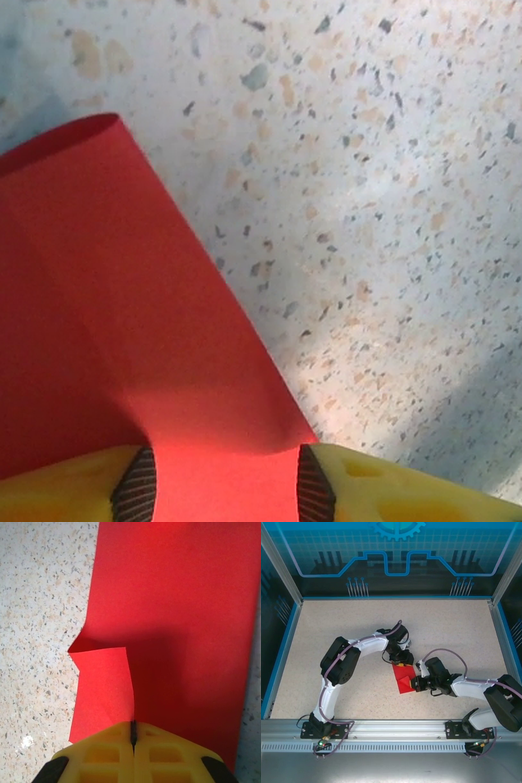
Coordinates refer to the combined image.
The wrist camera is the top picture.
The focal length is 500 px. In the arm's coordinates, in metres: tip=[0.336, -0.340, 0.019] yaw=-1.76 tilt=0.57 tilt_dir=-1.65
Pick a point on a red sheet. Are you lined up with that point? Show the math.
Red sheet: pixel (62, 348)
Going straight down, the gripper lands at: (210, 451)
Gap right in the image ~ -0.025 m
Gap up in the image ~ 0.031 m
Image right, in the arm's axes = (cos(yaw), sin(yaw)) = (cos(-1.76), sin(-1.76)) = (-0.188, -0.982)
Image up, in the arm's axes = (-sin(yaw), cos(yaw)) = (0.982, -0.188)
Move = gap right * image right + gap up * image up = -0.025 * (-0.188, -0.982) + 0.031 * (0.982, -0.188) = (0.035, 0.019) m
New position = tip + move = (0.336, -0.340) + (0.035, 0.019) = (0.371, -0.321) m
Distance to move = sqrt(0.035**2 + 0.019**2) = 0.040 m
Lined up (within 0.02 m)? 0.040 >= 0.02, so no
